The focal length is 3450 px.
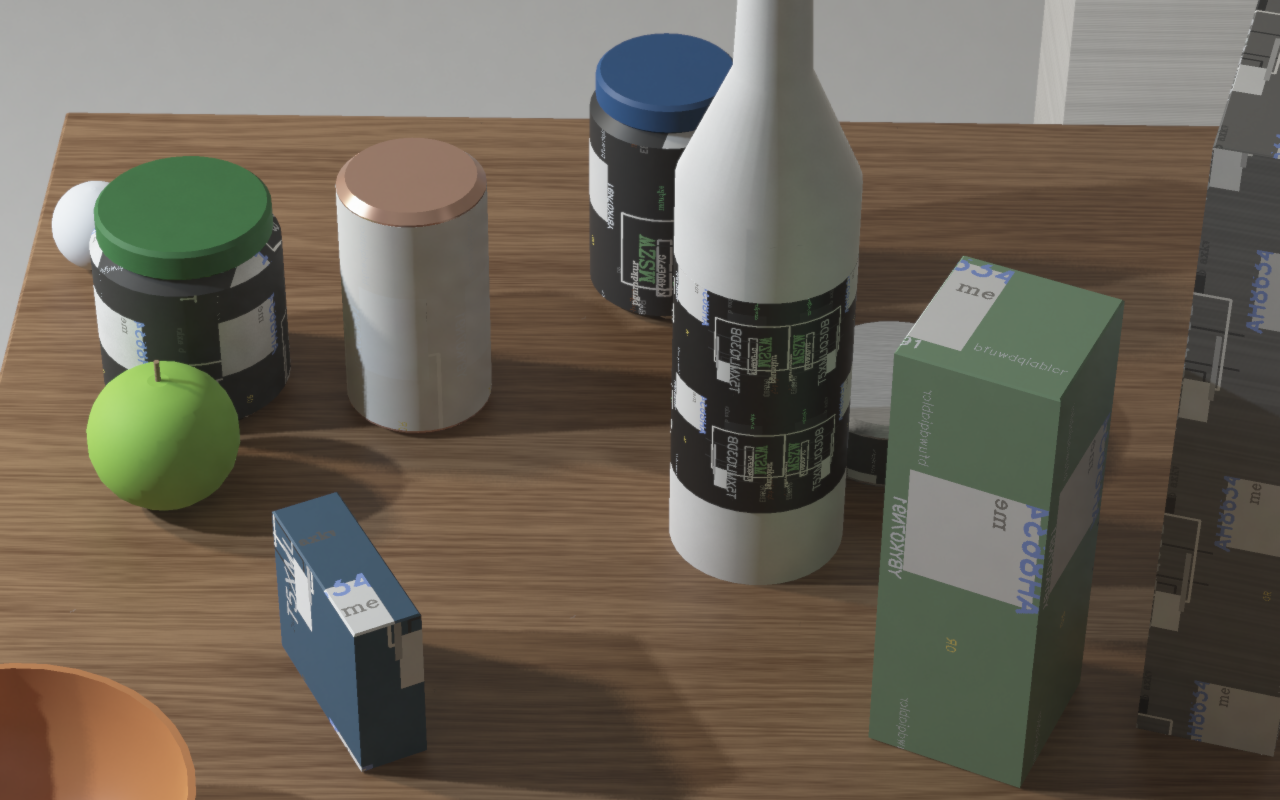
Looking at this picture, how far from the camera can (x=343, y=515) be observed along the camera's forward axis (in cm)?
140.0

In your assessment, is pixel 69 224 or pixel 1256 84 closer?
pixel 1256 84

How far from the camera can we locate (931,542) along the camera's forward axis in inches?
52.39

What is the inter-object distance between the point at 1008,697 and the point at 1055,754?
0.055m

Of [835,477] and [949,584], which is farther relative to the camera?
[835,477]

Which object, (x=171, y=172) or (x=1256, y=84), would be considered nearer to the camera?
(x=1256, y=84)

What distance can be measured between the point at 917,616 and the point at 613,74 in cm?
34.3

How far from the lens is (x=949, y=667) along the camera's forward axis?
1.364m

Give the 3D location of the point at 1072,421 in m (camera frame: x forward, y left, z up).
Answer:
(1.289, -0.161, -0.008)

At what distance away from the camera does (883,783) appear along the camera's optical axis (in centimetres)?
138.7

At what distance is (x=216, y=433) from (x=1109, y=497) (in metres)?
0.394

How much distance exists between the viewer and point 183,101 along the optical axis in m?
3.206

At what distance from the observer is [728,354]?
140.9 centimetres

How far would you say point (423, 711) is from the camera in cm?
138.5

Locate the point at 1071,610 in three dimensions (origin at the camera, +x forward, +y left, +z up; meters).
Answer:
(1.380, -0.172, -0.084)

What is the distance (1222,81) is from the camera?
9.228 ft

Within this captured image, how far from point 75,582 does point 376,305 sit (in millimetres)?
178

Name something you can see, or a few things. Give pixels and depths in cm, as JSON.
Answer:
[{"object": "box", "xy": [350, 631], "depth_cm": 134.6}]
